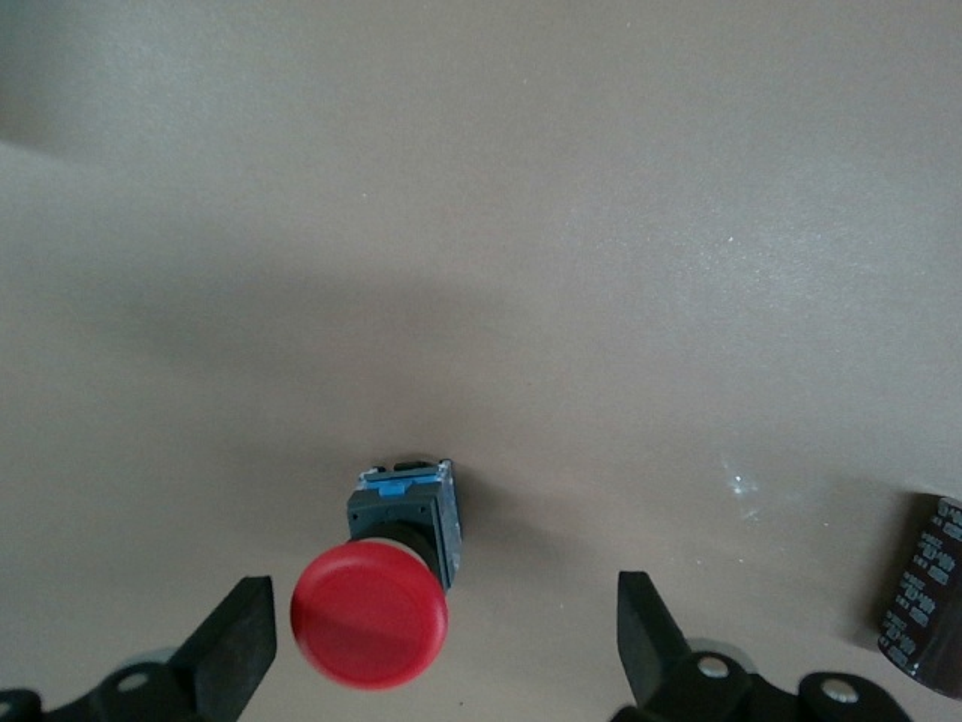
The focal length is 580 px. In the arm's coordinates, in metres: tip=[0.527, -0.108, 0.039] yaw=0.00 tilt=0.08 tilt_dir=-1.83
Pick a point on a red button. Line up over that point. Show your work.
Red button: at (369, 614)
Where the gripper would land: (449, 587)
Offset right in the picture: about -0.017 m
Offset up in the picture: about 0.007 m, after correcting for the viewing angle (in raw pixels, the point is below the landing spot)
Picture right, in the arm's axes = (cos(yaw), sin(yaw)) = (cos(0.00), sin(0.00)) = (1.000, 0.000)
Picture up, in the arm's axes = (-sin(yaw), cos(yaw)) = (0.000, 1.000)
Move = offset right * picture right + offset up * picture up = -0.017 * (1.000, 0.000) + 0.007 * (0.000, 1.000) = (-0.017, 0.007) m
Goal = tip + move = (0.527, -0.108) + (-0.017, 0.007) = (0.510, -0.101) m
Distance to move = sqrt((-0.017)^2 + 0.007^2) = 0.018 m
Lined up to begin with (within 0.02 m)? 0.018 < 0.02, so yes
